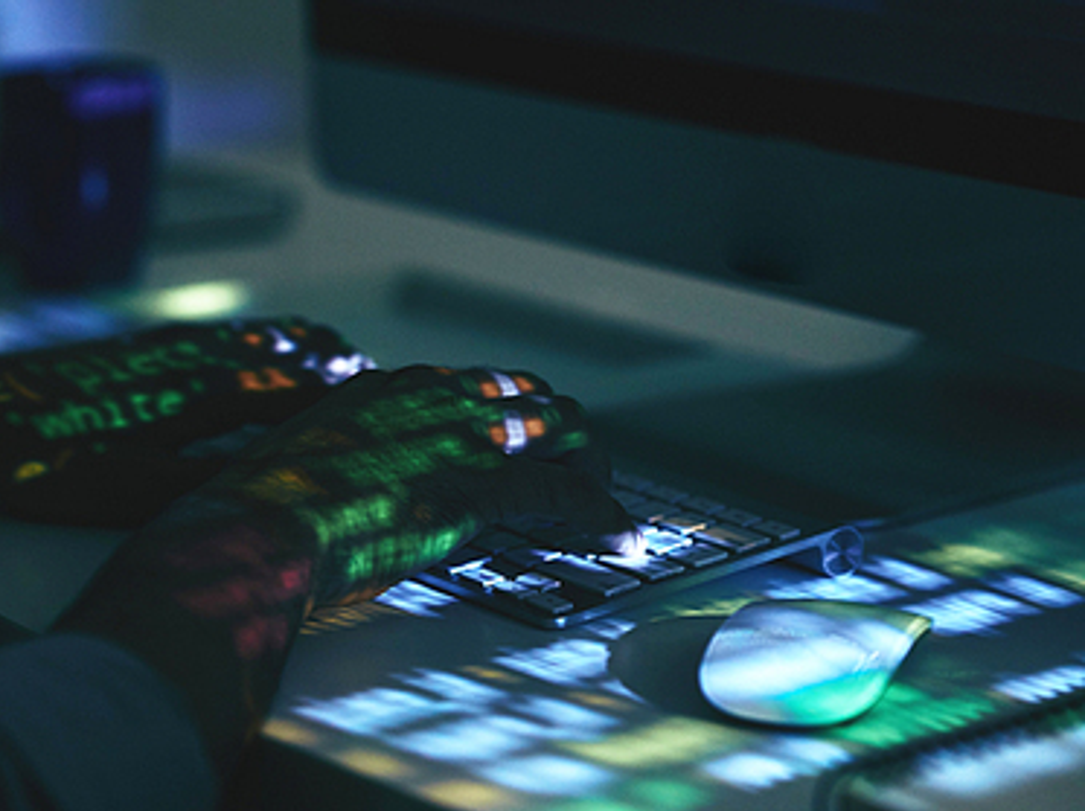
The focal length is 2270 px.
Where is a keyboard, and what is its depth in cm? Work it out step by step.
Location: (603, 579)
Edges: (423, 579), (853, 533)
Size in pixels = √((853 − 423)² + (579 − 533)²) = 432 px
Real size ≈ 14.2 cm
Distance = focal length × real size / size in pixels = 2270 × 14.2 / 432 = 74.6 cm
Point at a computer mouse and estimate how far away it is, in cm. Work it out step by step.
Location: (807, 661)
Edges: (699, 678), (926, 632)
Size in pixels = √((926 − 699)² + (678 − 632)²) = 232 px
Real size ≈ 6.7 cm
Distance = focal length × real size / size in pixels = 2270 × 6.7 / 232 = 65.6 cm
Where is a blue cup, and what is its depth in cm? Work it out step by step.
Location: (77, 170)
Edges: (74, 289), (79, 62)
Size in pixels = √((79 − 74)² + (289 − 62)²) = 227 px
Real size ≈ 11.3 cm
Distance = focal length × real size / size in pixels = 2270 × 11.3 / 227 = 113.0 cm
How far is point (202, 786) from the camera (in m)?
0.617
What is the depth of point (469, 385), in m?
0.779
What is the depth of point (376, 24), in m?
1.077
